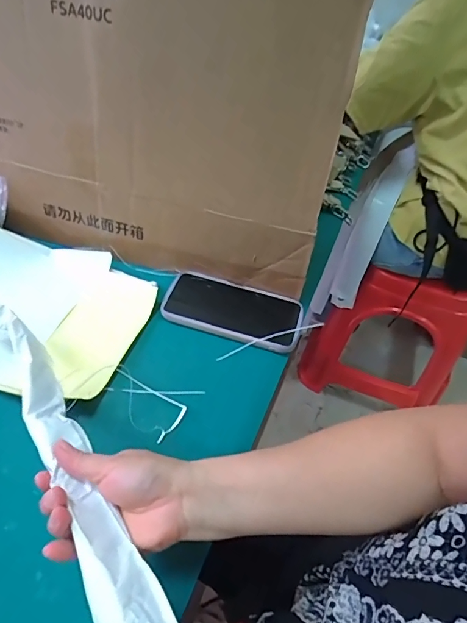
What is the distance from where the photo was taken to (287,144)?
1.494ft

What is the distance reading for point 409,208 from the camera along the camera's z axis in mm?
866

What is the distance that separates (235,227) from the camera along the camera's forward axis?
1.663 feet

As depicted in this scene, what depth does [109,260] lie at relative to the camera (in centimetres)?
56.0

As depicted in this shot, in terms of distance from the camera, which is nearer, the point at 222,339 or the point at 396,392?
the point at 222,339

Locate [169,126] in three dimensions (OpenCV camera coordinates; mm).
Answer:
(-75, -215, 491)

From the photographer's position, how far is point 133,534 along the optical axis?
306mm

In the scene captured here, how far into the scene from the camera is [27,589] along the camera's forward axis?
33.5cm

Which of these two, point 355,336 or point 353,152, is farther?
point 355,336

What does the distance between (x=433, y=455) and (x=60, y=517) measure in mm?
272

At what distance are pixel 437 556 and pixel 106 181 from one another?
498 millimetres

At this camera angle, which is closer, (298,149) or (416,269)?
(298,149)

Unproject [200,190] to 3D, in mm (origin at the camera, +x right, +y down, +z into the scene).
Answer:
(-40, -149, 519)

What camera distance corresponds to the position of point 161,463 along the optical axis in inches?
12.55

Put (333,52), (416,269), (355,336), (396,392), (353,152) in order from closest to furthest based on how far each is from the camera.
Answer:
(333,52) → (353,152) → (416,269) → (396,392) → (355,336)

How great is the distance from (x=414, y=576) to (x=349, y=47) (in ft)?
1.47

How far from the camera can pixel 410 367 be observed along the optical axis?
150.2 centimetres

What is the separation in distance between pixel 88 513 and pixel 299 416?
1002 mm

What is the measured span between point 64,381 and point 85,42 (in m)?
0.36

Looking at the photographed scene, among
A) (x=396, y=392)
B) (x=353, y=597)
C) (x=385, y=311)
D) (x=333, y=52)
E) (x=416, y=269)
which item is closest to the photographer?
(x=353, y=597)

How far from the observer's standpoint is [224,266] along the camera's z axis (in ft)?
1.81

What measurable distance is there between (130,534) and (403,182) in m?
0.87

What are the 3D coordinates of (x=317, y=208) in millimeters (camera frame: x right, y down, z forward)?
(93, -114, 465)
